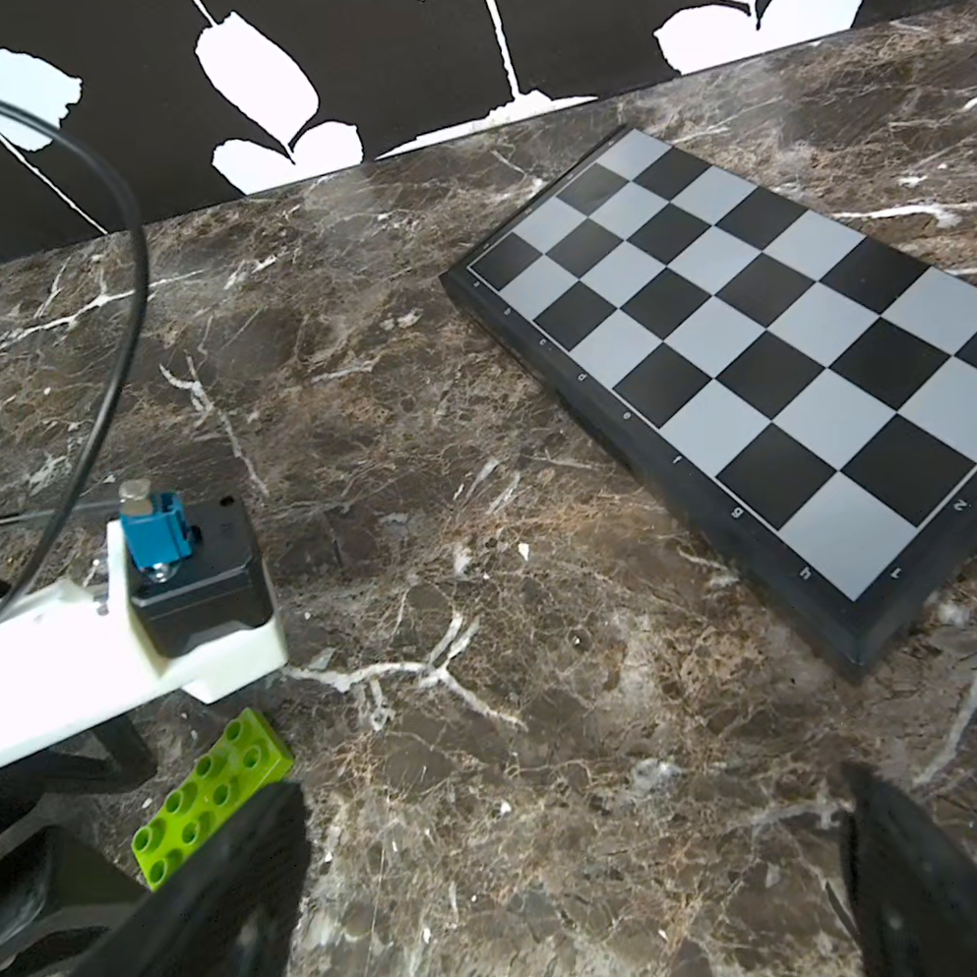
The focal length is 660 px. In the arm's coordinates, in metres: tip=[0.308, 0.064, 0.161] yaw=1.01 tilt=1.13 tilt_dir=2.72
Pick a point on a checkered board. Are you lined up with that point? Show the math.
Checkered board: pixel (785, 376)
Going straight down, the gripper lands at: (710, 898)
Offset right in the picture ≈ 0.055 m
Offset up in the picture ≈ 0.164 m
Picture right, in the arm's axes = (cos(yaw), sin(yaw)) = (cos(1.01), sin(1.01)) = (0.532, 0.847)
Picture up, in the arm's axes = (-sin(yaw), cos(yaw)) = (-0.847, 0.532)
Move = offset right × picture right + offset up × picture up = 0.055 × (0.532, 0.847) + 0.164 × (-0.847, 0.532) = (-0.110, 0.134) m
Target = tip + move = (0.308, 0.064) + (-0.110, 0.134) = (0.198, 0.198) m
Length of the move = √((-0.110)² + 0.134²) = 0.173 m
Lined up (within 0.02 m)? 0.173 ≥ 0.02, so no
